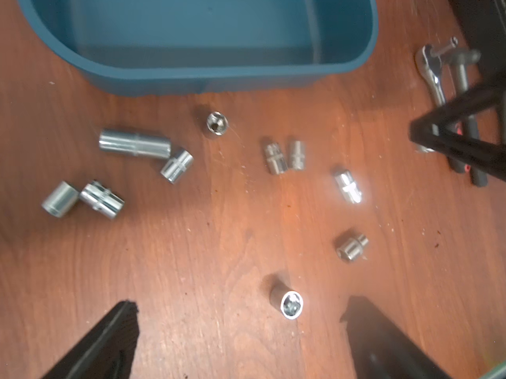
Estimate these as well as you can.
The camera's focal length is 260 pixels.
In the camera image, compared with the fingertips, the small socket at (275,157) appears higher.
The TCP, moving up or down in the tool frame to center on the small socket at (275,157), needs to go 20 millimetres down.
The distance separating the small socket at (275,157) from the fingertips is 149 millimetres.
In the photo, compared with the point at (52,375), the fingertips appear higher.
